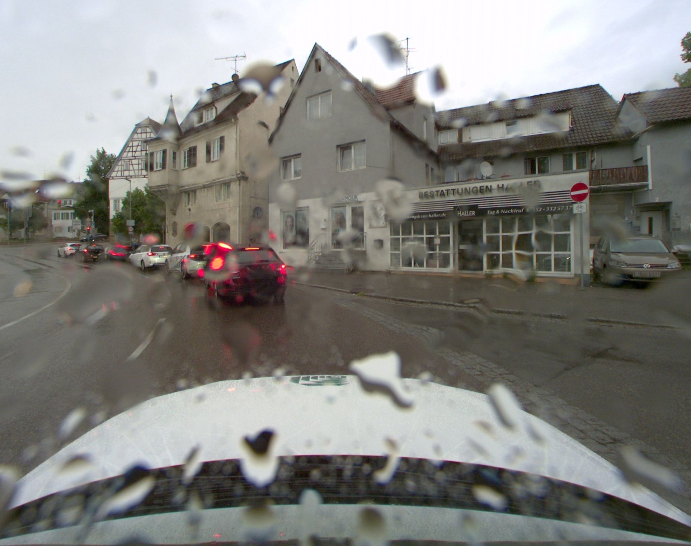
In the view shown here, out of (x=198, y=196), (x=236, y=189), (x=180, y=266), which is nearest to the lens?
(x=180, y=266)

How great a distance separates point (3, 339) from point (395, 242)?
13.3 metres

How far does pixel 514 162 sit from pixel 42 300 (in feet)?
80.2

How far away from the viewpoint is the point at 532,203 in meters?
13.1

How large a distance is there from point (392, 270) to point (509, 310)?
7812mm

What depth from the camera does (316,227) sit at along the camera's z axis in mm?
18042

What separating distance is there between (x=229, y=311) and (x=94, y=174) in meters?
75.9

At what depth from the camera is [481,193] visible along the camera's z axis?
45.6ft

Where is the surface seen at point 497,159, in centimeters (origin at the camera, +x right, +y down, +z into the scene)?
(958, -719, 2270)

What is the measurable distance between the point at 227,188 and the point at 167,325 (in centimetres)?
1785

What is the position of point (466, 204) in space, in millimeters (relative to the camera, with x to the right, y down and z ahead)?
(4550, -2610, 13597)

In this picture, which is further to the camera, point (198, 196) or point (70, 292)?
point (198, 196)

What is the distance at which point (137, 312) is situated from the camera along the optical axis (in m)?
7.50

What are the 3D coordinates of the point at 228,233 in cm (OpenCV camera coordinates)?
(-815, -274, 2320)

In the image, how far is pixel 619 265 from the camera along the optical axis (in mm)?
12315

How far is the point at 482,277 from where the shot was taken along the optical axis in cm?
1358

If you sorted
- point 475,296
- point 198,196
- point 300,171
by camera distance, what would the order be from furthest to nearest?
point 198,196 → point 300,171 → point 475,296

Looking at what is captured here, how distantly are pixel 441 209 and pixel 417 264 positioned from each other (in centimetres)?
259

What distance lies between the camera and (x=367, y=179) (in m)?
16.3

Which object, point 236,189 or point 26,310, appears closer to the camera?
point 26,310

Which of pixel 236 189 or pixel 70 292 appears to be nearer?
pixel 70 292

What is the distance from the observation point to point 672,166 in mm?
18910

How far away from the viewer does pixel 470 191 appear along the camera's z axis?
14000mm
